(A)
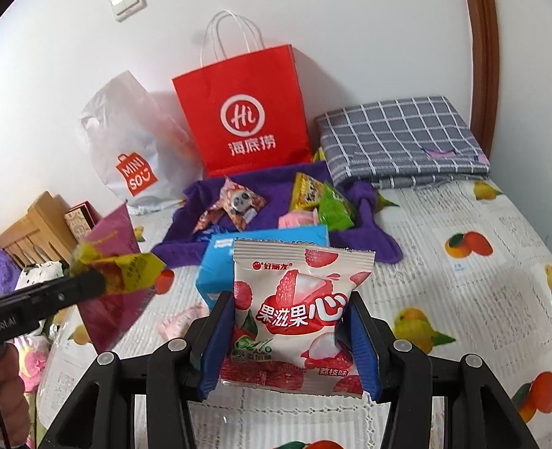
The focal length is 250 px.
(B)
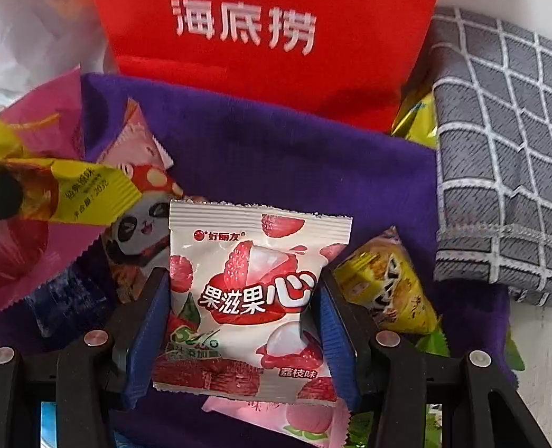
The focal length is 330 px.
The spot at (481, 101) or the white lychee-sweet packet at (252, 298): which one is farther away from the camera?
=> The spot at (481, 101).
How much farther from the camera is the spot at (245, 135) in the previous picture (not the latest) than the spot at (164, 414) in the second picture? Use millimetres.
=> 331 mm.
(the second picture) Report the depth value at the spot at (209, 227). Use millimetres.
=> Approx. 112 mm.
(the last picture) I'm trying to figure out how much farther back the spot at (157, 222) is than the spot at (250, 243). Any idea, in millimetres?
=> Approx. 48 mm.
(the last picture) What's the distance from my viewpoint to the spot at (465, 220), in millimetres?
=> Approx. 158 mm.
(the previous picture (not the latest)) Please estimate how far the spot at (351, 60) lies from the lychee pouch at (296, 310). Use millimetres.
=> Approx. 550 mm.
